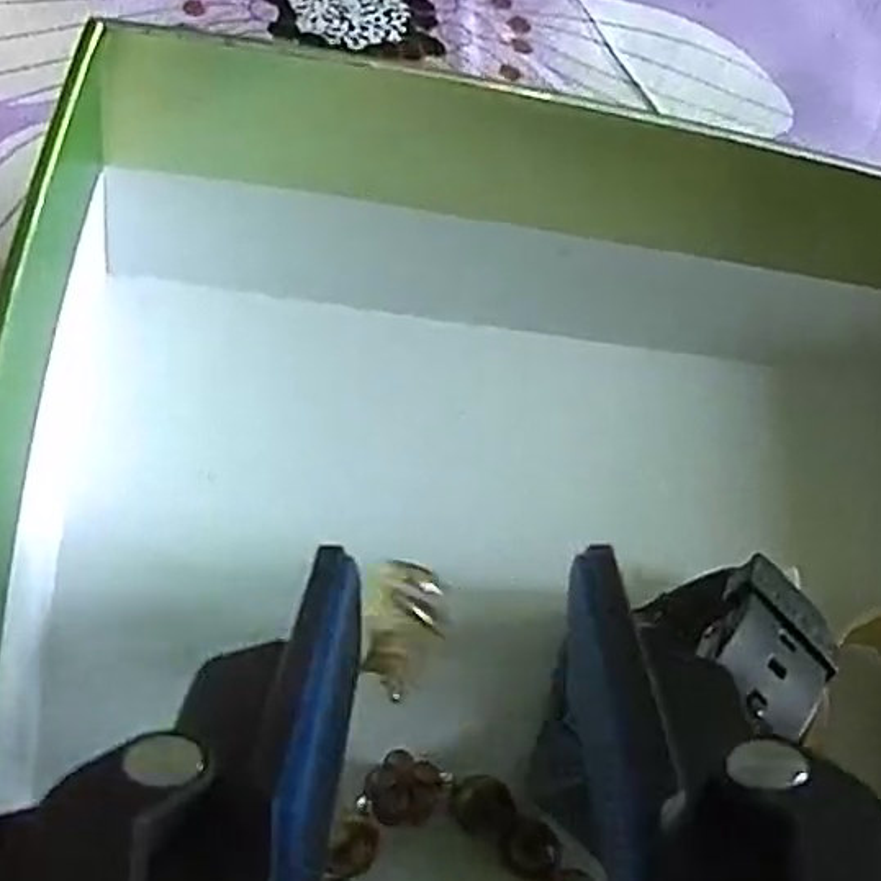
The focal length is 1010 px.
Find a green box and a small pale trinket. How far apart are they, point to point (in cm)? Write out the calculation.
Green box: at (43, 248), depth ≈ 13.2 cm
Small pale trinket: at (406, 608), depth ≈ 17.8 cm
Gap in the image plane ≈ 7.9 cm
Depth gap = 17.8 - 13.2 = 4.6 cm
Total distance = √(gap in the image plane² + depth gap²) = √(7.9² + 4.6²) = 9.1 cm
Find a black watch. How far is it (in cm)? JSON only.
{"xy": [763, 649], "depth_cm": 13.4}
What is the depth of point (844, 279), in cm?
20.2
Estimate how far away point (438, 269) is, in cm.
19.8
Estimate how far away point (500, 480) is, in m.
0.202
